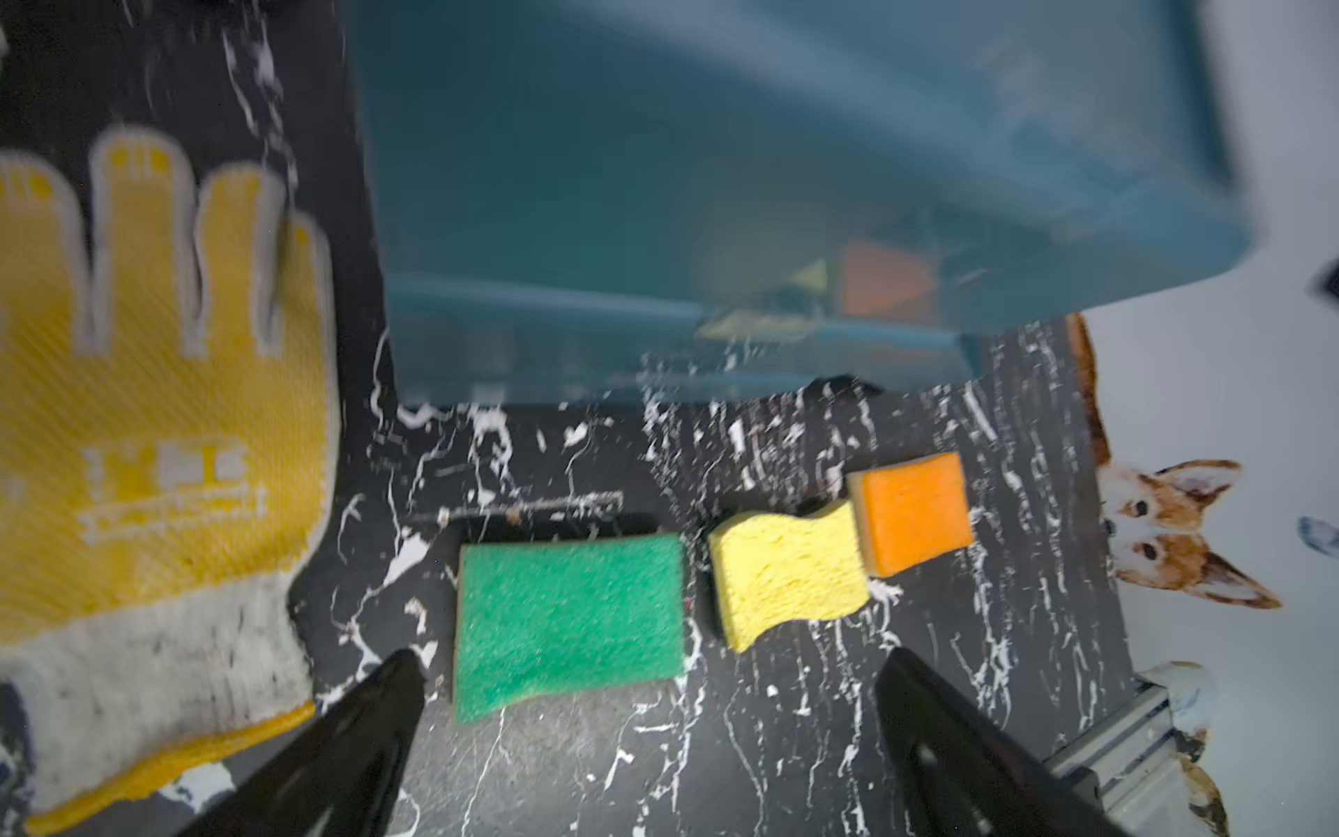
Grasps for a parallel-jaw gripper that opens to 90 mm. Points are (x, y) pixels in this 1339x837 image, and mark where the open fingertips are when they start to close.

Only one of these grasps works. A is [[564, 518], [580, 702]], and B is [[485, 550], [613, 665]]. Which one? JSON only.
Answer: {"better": "A", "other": "too_narrow"}

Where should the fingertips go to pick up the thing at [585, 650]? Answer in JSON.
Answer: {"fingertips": [[572, 705], [576, 515]]}

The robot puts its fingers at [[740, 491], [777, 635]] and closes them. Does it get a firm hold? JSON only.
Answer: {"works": true}

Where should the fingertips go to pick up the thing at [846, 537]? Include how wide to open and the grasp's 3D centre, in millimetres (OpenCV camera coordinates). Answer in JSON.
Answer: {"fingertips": [[772, 495], [789, 634]], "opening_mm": 84, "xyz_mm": [83, 95, 307]}

